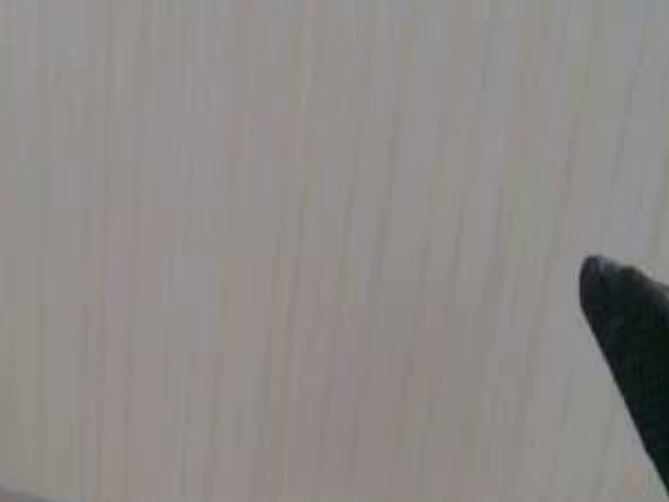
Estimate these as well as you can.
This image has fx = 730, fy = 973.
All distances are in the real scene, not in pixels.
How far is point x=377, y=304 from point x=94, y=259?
27.2 centimetres.
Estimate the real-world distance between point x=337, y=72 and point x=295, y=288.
15.3 centimetres.
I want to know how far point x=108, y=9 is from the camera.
61.6 centimetres.
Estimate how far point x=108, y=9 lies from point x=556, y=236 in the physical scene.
40.5 centimetres.
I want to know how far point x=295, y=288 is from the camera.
67.5 centimetres.
